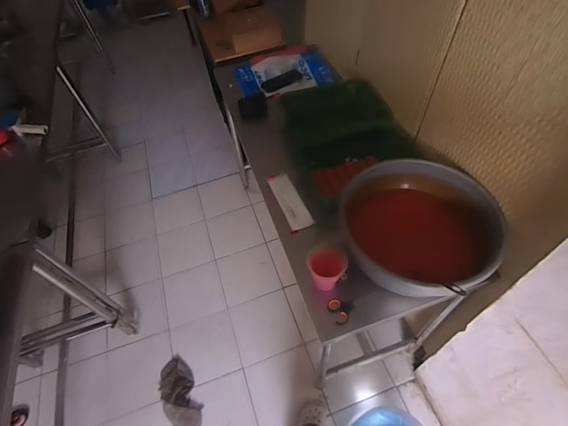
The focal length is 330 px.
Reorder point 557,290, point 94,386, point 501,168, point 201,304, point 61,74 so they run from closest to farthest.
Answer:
point 557,290
point 501,168
point 94,386
point 201,304
point 61,74

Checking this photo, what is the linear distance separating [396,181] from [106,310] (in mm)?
1332

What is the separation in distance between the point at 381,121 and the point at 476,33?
0.614m

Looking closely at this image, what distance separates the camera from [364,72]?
139.1 cm

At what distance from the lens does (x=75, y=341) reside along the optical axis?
1.445 metres

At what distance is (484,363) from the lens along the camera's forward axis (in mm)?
936

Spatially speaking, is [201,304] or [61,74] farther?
[61,74]

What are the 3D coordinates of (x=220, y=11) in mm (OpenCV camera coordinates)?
(-381, -1202, 1971)

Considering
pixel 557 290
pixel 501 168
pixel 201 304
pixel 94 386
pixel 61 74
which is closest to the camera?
pixel 557 290

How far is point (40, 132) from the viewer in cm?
136.2

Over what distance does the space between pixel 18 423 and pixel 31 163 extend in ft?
3.510

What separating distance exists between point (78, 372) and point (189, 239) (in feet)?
2.633

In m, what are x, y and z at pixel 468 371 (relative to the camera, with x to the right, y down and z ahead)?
(0.572, 0.491, 1.023)

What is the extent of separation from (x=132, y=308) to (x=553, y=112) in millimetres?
1754

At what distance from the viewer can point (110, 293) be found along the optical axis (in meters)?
1.658

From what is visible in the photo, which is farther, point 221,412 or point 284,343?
point 284,343

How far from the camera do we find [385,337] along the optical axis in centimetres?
149.0

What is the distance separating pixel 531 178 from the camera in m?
0.707

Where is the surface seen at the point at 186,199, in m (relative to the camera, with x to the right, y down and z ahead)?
(-0.640, -0.088, 2.171)

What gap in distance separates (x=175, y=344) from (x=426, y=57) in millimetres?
1616

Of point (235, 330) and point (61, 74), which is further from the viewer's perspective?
point (61, 74)

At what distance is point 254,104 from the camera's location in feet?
4.413

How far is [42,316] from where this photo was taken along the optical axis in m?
1.584
